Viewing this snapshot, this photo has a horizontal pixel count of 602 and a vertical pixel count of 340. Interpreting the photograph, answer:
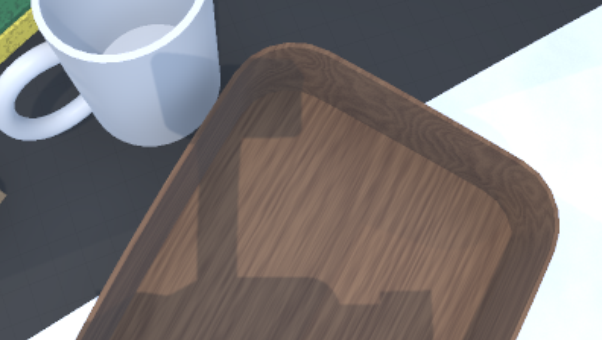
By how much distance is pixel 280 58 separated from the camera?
27.4 centimetres

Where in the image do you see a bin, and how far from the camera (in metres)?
(298, 327), 0.282 metres

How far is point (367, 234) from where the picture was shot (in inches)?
11.65

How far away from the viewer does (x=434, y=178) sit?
30.6cm

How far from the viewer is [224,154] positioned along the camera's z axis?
301 mm

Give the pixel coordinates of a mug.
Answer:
(117, 9)

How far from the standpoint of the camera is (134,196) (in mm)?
296

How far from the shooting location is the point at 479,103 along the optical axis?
32.2 centimetres

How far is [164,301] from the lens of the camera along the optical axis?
281 mm
